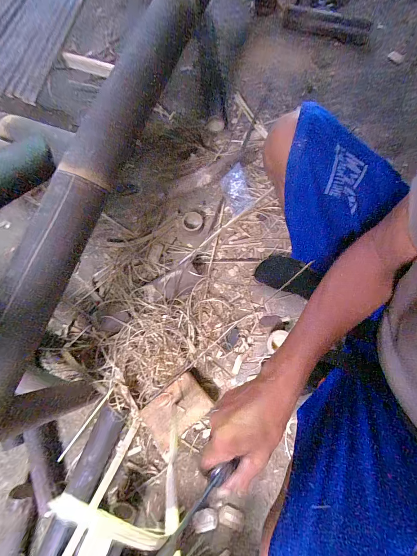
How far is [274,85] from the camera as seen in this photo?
2.681 ft

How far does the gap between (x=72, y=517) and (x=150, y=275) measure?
60.4 centimetres

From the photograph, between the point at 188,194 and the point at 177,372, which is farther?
the point at 188,194

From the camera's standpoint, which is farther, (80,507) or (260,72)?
(260,72)

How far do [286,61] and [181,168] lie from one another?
0.524m

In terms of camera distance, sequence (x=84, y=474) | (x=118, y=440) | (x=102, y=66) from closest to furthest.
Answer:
(x=102, y=66), (x=84, y=474), (x=118, y=440)

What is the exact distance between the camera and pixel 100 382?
2.224 feet

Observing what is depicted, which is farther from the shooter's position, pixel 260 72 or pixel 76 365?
pixel 260 72

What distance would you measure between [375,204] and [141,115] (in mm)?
759

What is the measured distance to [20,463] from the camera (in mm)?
715

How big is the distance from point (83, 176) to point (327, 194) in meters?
0.408

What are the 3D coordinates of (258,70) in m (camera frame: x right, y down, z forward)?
(0.173, -0.697, 0.842)

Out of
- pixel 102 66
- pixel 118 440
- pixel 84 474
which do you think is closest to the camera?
pixel 102 66

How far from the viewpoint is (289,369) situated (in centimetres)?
29.3

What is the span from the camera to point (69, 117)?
0.855m

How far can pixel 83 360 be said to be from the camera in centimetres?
69.8

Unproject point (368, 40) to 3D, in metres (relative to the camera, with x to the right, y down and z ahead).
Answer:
(0.464, -0.685, 0.690)

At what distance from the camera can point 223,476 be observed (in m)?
0.270

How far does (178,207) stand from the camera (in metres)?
0.789

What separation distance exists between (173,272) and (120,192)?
1.087 ft

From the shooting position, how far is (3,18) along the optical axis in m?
0.592

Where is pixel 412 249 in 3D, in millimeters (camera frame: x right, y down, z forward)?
(212, -30, 245)

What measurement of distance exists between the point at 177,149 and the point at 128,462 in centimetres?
89.8
